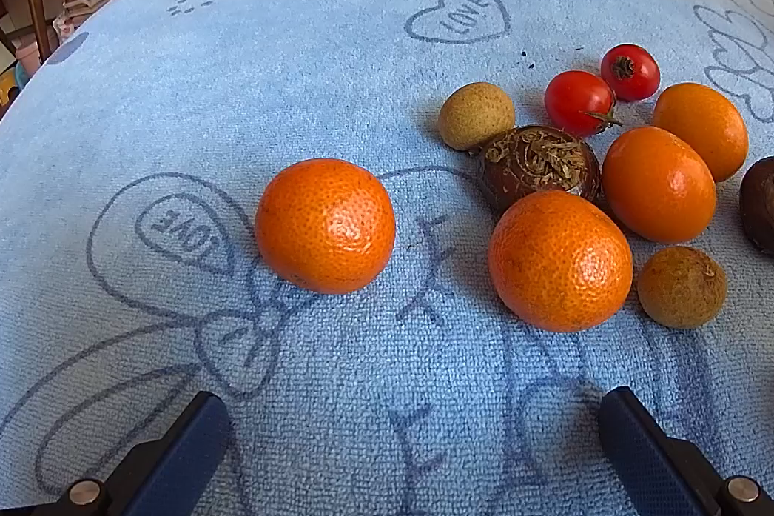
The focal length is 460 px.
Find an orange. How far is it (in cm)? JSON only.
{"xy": [559, 258], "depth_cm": 10.2}
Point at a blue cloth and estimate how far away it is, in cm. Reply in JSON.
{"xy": [415, 502], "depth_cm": 9.6}
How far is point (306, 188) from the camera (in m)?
0.110
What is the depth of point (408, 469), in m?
0.101
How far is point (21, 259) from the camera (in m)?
0.135
